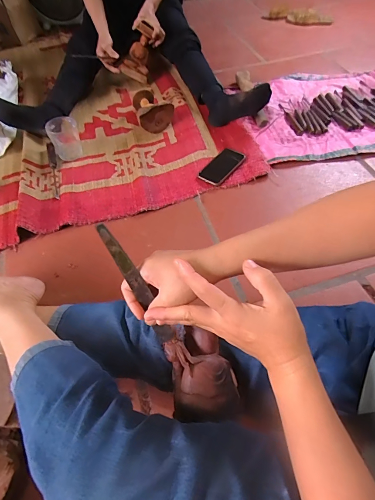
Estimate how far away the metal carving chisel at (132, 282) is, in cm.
35.6
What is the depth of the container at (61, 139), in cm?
93.7
